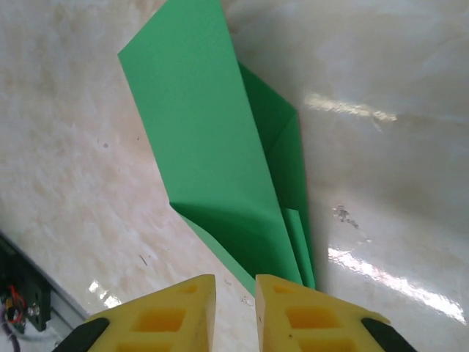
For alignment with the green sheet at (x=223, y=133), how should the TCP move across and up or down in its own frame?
0.5 centimeters left; 3.6 centimeters up.
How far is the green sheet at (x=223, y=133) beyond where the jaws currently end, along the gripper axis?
5.1 centimeters.
